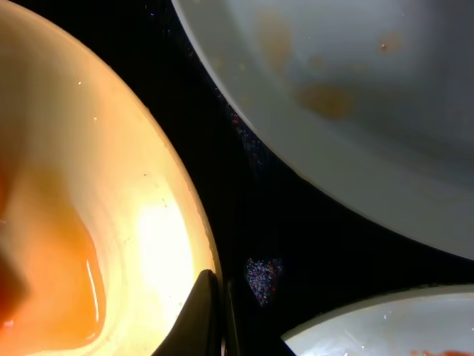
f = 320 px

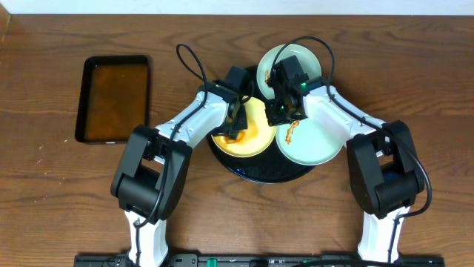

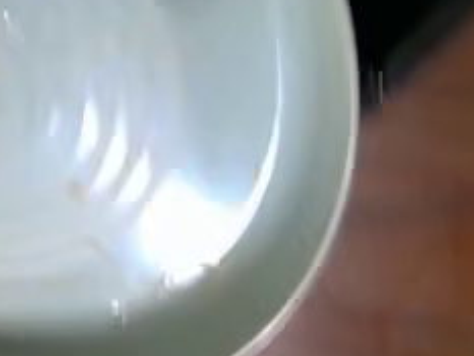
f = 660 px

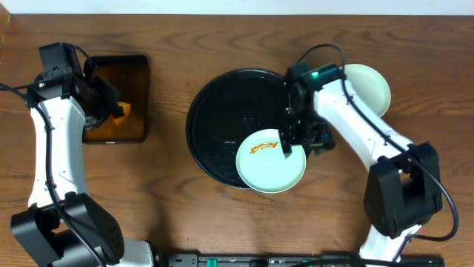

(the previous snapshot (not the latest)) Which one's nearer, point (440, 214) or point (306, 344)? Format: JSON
{"result": "point (440, 214)"}
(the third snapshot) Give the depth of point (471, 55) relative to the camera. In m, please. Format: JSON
{"result_m": 0.160}
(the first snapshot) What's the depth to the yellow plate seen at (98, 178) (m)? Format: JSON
{"result_m": 0.108}
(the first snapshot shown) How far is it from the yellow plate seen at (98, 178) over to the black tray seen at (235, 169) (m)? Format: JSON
{"result_m": 0.050}
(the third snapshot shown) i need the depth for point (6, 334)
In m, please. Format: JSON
{"result_m": 0.191}
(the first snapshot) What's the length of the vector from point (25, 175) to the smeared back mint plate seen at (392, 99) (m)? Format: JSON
{"result_m": 0.125}
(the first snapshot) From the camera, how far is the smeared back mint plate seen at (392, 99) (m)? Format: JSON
{"result_m": 0.081}
